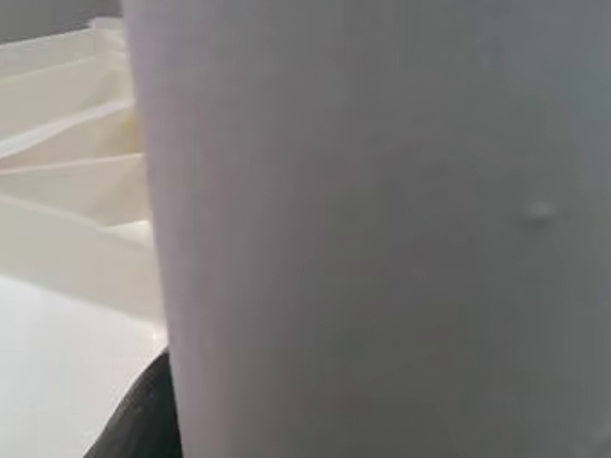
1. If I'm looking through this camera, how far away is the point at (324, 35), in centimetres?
4.6 centimetres
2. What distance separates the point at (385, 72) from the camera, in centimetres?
4.5 centimetres
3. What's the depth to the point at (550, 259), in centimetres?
4.9 centimetres
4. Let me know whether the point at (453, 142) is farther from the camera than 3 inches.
nope
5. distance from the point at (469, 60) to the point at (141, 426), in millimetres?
44 millimetres
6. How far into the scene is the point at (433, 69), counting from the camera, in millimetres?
45 millimetres
